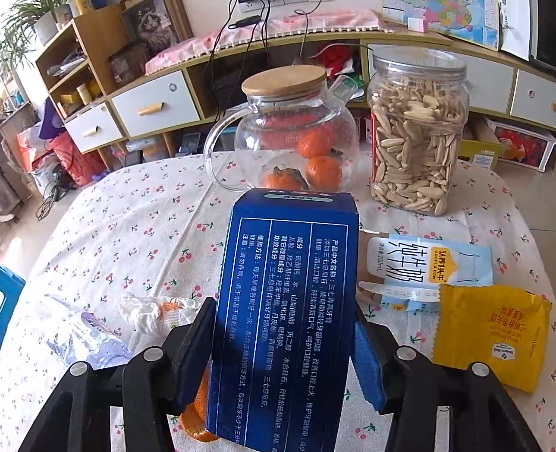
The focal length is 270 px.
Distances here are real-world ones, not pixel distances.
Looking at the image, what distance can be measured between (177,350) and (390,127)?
0.693 feet

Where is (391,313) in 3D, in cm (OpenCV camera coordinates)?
(8.7, 6.6, 18.3)

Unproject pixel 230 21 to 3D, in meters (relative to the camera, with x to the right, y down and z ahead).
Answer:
(-0.181, -0.768, 0.771)

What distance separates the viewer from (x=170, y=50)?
747 mm

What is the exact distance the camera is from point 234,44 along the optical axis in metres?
0.662

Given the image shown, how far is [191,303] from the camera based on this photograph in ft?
0.659

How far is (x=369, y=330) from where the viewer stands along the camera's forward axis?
0.285ft

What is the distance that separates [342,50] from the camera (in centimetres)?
62.8

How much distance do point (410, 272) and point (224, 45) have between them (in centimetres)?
80.9

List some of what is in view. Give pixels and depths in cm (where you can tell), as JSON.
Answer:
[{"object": "glass teapot", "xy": [299, 128]}, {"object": "crumpled tissue", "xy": [156, 308], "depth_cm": 19.3}, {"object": "flattened milk carton", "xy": [424, 271], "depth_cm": 17.3}, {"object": "blue toothpaste box", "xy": [286, 318], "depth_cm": 9.7}, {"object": "yellow snack wrapper", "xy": [493, 331], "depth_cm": 12.3}, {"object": "crushed clear bottle", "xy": [83, 340]}]

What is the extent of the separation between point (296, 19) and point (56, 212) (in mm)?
1552

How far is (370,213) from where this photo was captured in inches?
9.89

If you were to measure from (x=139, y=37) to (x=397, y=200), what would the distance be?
47.94 inches

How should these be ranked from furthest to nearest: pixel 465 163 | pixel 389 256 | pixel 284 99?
pixel 465 163 > pixel 284 99 > pixel 389 256

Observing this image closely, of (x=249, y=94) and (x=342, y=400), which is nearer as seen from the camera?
(x=342, y=400)

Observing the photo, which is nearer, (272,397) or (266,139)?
(272,397)

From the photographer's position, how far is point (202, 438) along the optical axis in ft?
0.429

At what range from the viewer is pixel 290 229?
0.109m
